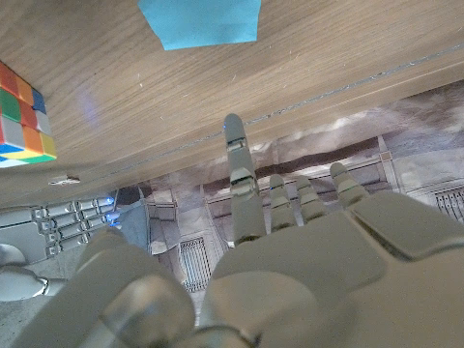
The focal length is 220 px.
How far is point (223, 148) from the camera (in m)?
0.654
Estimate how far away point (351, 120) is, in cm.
64.7
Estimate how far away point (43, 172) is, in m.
0.438
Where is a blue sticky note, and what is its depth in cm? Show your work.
Pixel: (192, 23)
Opposite edges: (150, 25), (256, 25)
Apparent size = 256 - 150 = 106 px
True size: about 7.4 cm
Distance = focal length * true size / apparent size = 220 * 7.4 / 106 = 15.4 cm
